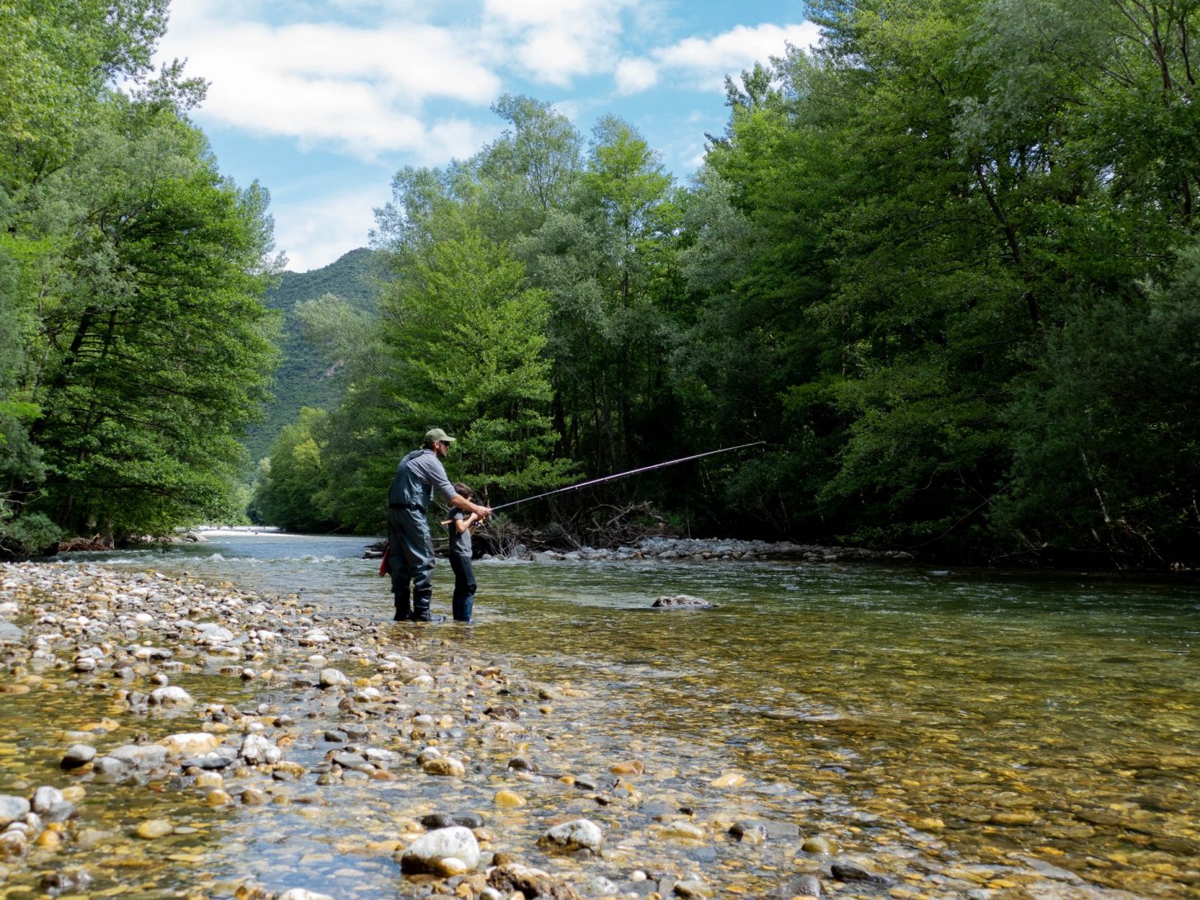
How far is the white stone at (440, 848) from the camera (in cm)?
242.2
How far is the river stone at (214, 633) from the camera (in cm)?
661.9
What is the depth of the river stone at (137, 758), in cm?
320.9
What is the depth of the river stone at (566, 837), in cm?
261.9
